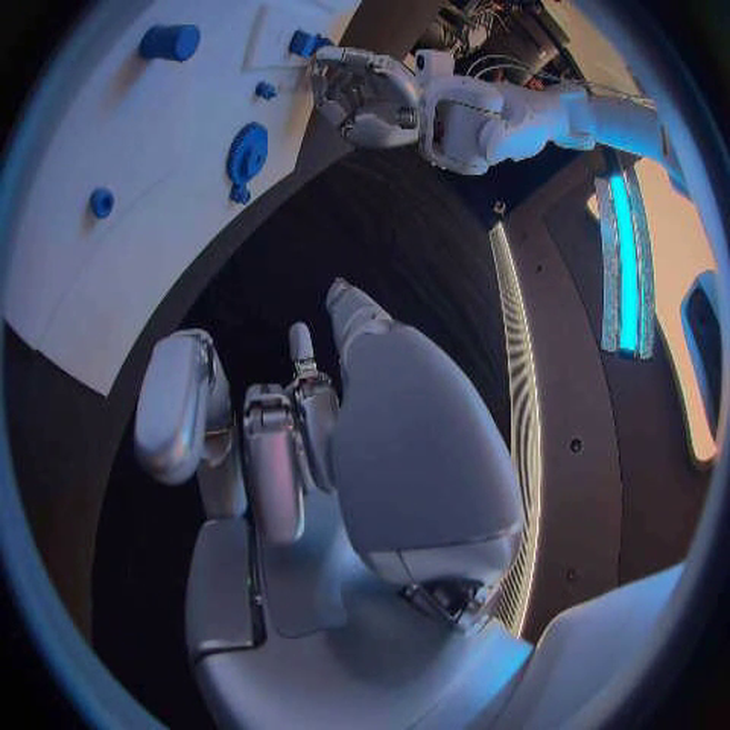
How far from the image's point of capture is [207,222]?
177 millimetres

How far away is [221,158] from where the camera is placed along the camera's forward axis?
13.9 cm

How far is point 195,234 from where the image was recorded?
0.551 ft

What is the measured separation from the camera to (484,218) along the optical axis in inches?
89.99

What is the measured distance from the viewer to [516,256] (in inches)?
70.32

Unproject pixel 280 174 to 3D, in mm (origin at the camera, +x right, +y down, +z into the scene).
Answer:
(-128, -252, 270)

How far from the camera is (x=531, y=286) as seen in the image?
1.521 m

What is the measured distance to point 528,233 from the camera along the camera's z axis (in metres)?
1.671

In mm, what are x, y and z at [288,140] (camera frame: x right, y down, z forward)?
(-104, -267, 227)

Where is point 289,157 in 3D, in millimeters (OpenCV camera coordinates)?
(-114, -275, 264)

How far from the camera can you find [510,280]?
178.5 cm

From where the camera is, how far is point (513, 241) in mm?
1873
